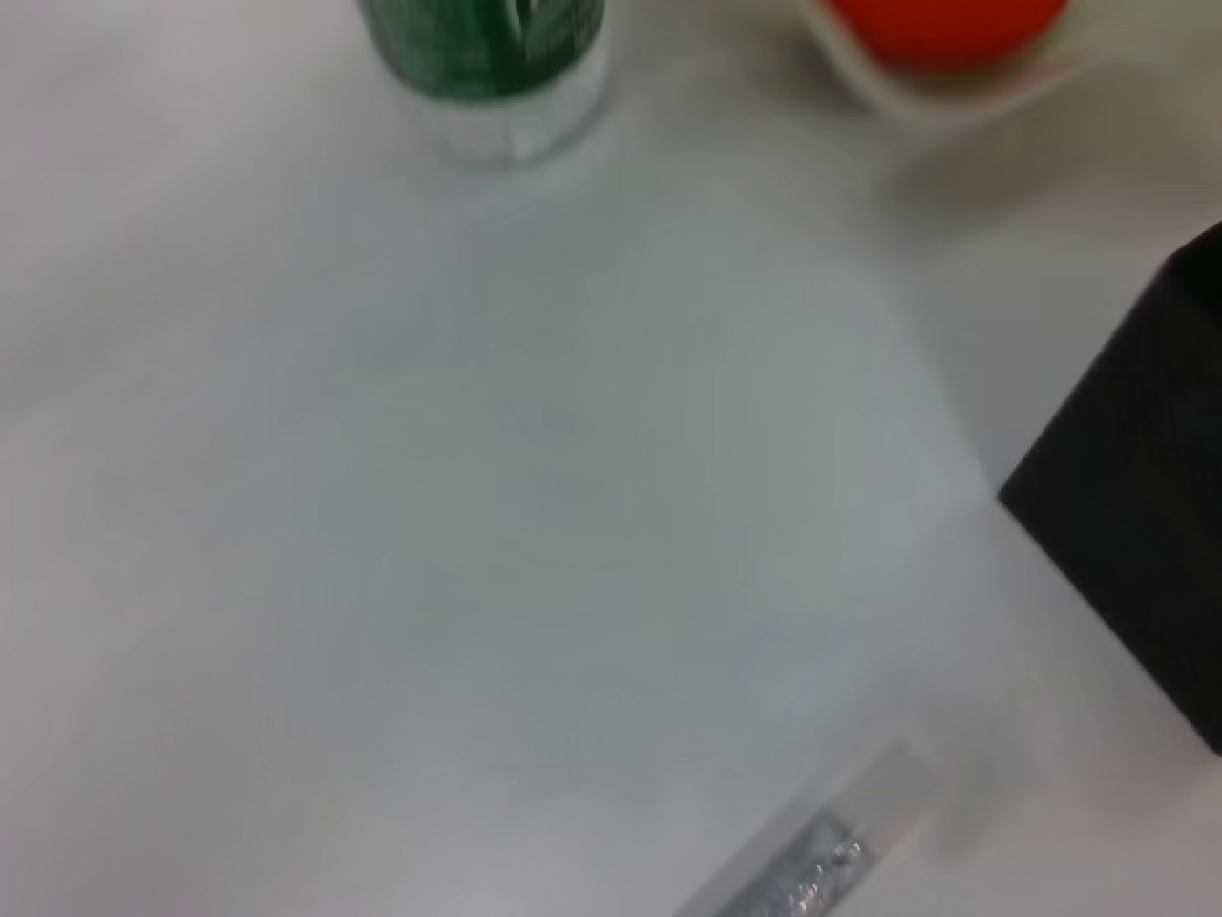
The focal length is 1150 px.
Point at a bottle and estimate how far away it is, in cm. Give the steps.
Pixel: (503, 75)
Opposite edges: (400, 82), (606, 82)
Size in pixels = 606 - 400 = 206 px
Real size ≈ 5.2 cm
Depth = focal length * real size / size in pixels = 1150 * 5.2 / 206 = 29.0 cm
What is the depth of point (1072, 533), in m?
0.240
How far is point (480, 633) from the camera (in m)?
0.257
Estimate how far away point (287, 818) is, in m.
0.247
